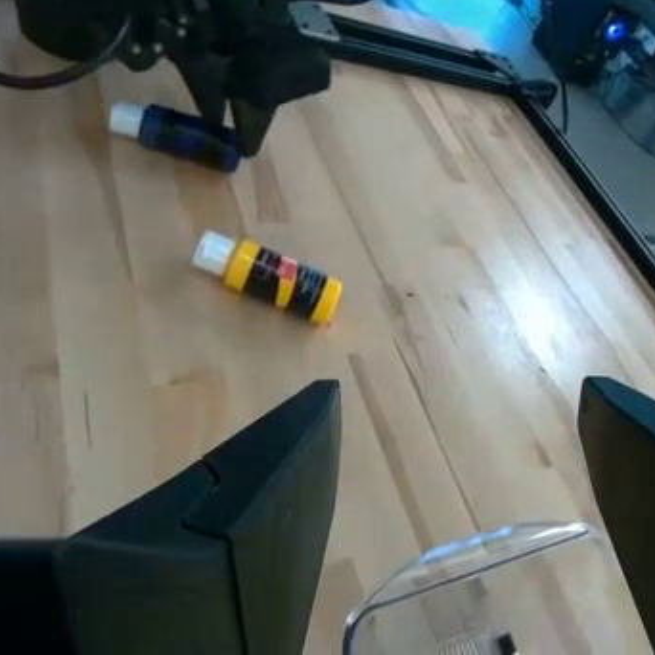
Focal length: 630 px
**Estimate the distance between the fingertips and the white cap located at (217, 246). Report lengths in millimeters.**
about 346 mm

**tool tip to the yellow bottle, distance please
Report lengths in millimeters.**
about 333 mm

